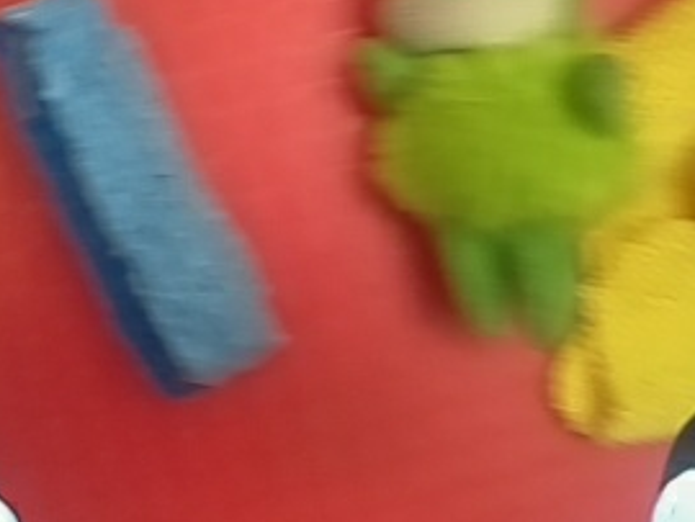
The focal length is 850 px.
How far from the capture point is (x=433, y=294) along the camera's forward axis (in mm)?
168

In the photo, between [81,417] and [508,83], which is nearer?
[508,83]

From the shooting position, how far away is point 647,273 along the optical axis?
16.1 centimetres

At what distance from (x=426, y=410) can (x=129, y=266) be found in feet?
0.22

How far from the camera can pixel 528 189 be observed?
0.441 ft

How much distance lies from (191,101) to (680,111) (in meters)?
0.09

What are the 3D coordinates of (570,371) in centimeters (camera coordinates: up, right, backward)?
(-2.1, 4.3, -16.7)

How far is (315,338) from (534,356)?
43 mm

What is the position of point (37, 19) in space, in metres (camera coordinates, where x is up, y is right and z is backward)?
(0.037, -0.048, -0.126)

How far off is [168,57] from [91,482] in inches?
3.28

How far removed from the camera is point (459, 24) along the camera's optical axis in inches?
5.16

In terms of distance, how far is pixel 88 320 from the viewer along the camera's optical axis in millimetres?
162

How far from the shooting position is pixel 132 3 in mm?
156

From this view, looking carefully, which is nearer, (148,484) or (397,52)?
(397,52)

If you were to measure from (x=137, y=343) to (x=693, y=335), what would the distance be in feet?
0.34

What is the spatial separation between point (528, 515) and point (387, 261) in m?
0.06

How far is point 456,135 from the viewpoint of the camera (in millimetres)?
135

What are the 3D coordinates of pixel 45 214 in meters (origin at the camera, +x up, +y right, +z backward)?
(0.008, -0.057, -0.159)

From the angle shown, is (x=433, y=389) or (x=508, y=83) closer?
(x=508, y=83)

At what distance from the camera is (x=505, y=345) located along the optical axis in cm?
17.0

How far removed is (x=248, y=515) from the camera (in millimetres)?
169
